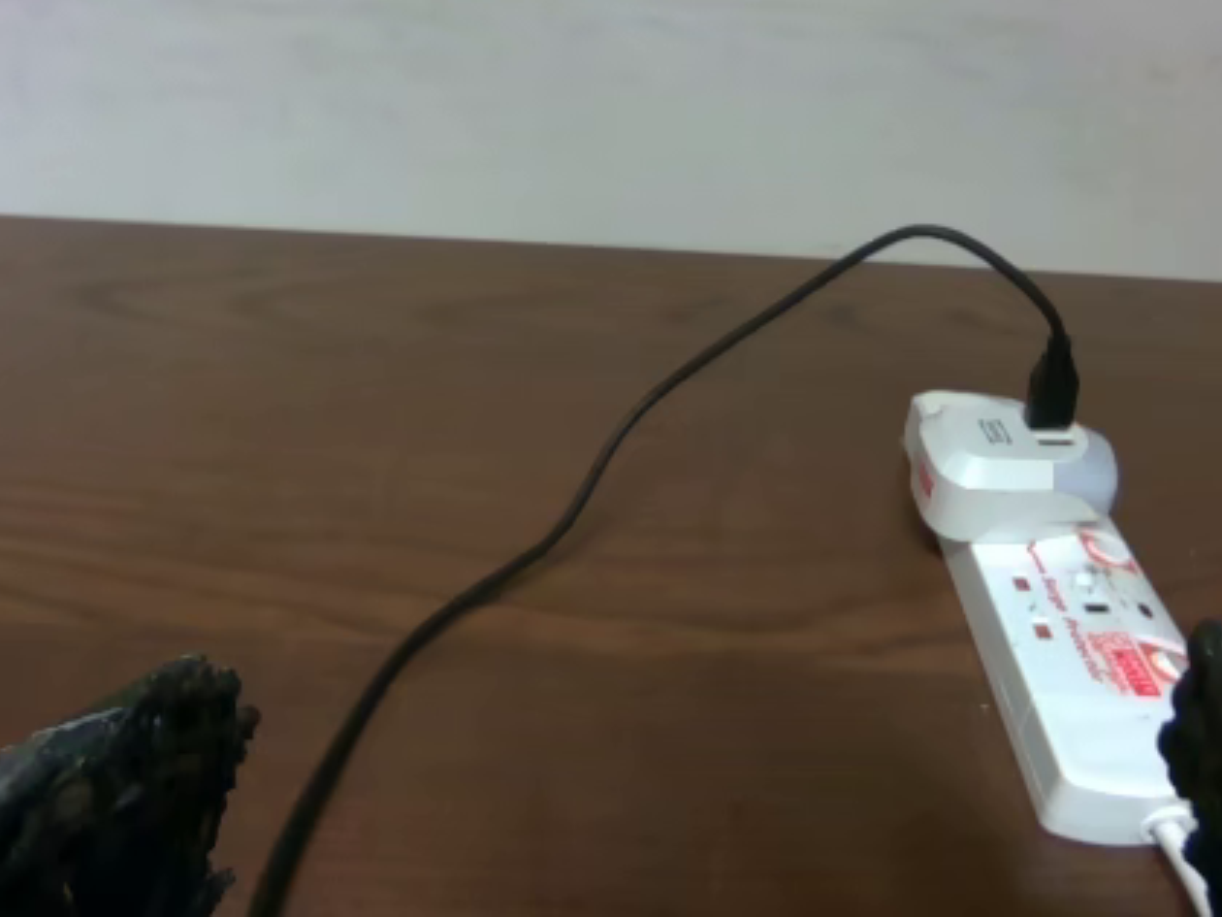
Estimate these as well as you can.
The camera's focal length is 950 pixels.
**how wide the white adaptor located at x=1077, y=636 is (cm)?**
Approx. 6.6 centimeters.

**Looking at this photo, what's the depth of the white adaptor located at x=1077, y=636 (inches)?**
Approx. 12.0 inches.

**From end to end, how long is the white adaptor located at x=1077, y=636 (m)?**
Approx. 0.158 meters.

